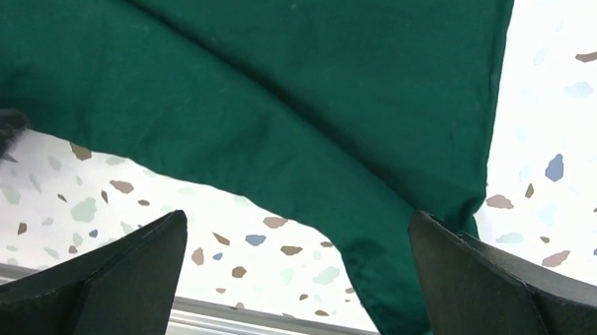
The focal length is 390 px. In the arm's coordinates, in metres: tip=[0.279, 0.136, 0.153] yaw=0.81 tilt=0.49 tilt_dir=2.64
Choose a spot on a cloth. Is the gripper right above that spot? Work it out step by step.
Cloth: pixel (274, 58)
Going straight down, the gripper lands at: (325, 119)
Gap right in the picture ≈ -0.036 m
Gap up in the picture ≈ 0.042 m
Picture right, in the arm's axes = (cos(yaw), sin(yaw)) = (cos(0.81), sin(0.81)) = (0.689, 0.724)
Picture up, in the arm's axes = (-sin(yaw), cos(yaw)) = (-0.724, 0.689)
Move = gap right × picture right + gap up × picture up = -0.036 × (0.689, 0.724) + 0.042 × (-0.724, 0.689) = (-0.055, 0.003) m
Goal = tip + move = (0.279, 0.136) + (-0.055, 0.003) = (0.224, 0.139) m
Length of the move = √((-0.055)² + 0.003²) = 0.055 m
Lined up (within 0.02 m)? 0.055 ≥ 0.02, so no
